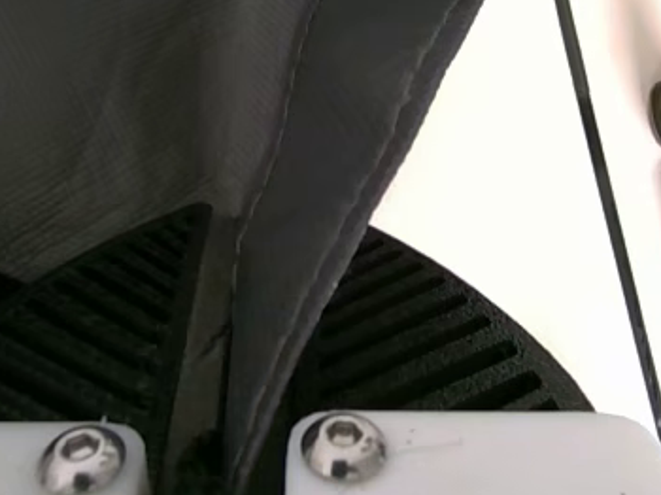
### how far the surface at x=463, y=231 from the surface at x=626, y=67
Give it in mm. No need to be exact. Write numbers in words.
Two hundred thirty-two millimetres

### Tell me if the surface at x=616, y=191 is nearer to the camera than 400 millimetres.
No

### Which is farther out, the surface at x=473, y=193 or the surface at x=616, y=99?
The surface at x=616, y=99

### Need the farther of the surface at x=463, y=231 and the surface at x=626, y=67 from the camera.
The surface at x=626, y=67

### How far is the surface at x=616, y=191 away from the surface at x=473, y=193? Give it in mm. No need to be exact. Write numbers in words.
One hundred fifty-four millimetres

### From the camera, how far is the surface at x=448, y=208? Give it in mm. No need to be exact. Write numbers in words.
Four hundred thirty-nine millimetres

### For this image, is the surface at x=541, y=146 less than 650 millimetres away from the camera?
Yes

